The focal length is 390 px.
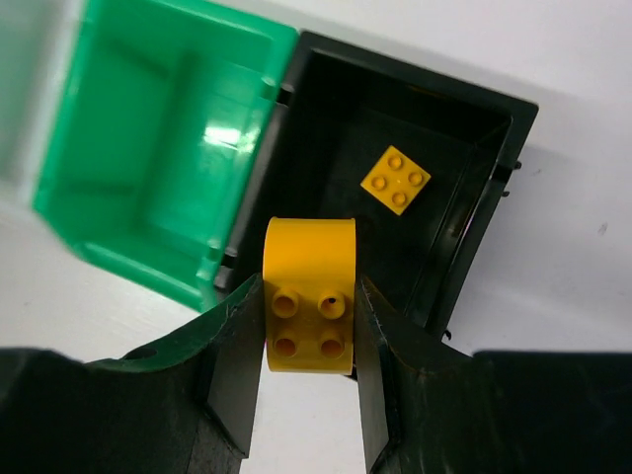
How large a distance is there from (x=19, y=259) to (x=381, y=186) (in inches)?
12.07

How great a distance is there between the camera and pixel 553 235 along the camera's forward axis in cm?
25.0

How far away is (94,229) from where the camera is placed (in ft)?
0.859

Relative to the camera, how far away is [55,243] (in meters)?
0.315

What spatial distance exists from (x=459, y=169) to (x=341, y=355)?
16.8cm

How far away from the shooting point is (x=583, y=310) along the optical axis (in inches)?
9.85

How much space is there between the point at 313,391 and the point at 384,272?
0.341 feet

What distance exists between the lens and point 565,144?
9.65 inches

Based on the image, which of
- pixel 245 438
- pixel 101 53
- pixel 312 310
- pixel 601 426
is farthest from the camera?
pixel 101 53

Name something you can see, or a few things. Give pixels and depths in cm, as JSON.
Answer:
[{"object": "flat yellow brick", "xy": [396, 180], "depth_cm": 24.2}, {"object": "black bin", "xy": [425, 77], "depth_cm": 18.3}]

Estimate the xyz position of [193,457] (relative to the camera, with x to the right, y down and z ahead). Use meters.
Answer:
(-0.024, 0.041, 0.070)

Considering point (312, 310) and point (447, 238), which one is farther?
point (447, 238)

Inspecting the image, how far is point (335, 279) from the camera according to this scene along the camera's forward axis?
13.0 centimetres

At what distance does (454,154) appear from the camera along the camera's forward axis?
0.253 meters

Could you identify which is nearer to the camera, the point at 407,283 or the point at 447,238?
the point at 447,238

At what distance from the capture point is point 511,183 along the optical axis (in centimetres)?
25.2

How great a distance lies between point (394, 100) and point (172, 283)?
17.8 centimetres

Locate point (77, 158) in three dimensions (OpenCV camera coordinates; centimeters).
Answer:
(-14.7, -4.6, 22.9)
